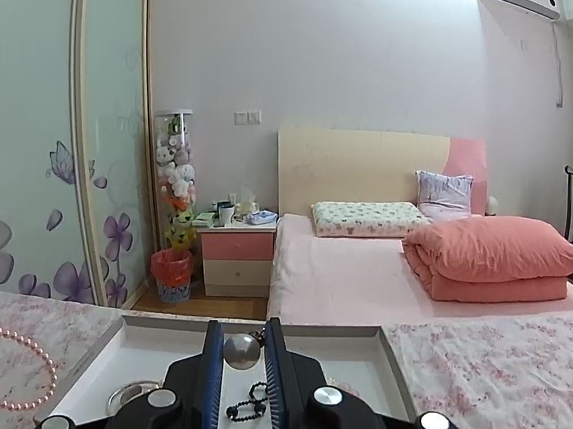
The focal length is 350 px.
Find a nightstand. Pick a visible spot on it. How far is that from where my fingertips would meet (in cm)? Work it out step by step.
Where the fingertips would meet: pixel (247, 338), depth ≈ 12.9 cm
Nightstand: pixel (237, 254), depth ≈ 211.0 cm
Forward = object depth − fingertip depth = 211.0 − 12.9 = 198.1 cm
Right of the fingertips ≈ -4.4 cm
Down from the fingertips ≈ 3.6 cm
Straight-line distance = √(forward² + right² + down²) = √(198.1² + (-4.4)² + 3.6²) = 198.2 cm
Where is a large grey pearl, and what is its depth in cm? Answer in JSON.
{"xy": [240, 348], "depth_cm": 11.8}
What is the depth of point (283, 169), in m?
2.207
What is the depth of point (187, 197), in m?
2.236
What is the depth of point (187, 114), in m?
2.131
